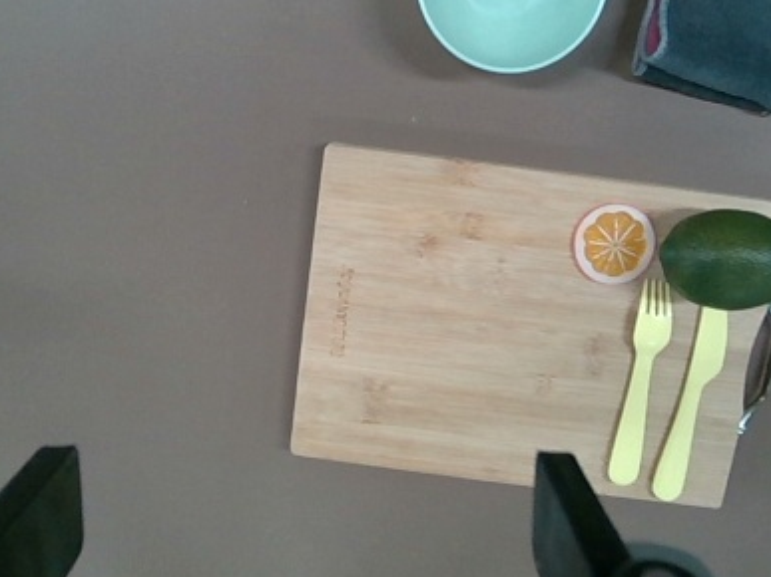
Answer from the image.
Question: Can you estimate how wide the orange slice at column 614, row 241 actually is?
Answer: 5.7 cm

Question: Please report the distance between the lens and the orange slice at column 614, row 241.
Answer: 54.0 cm

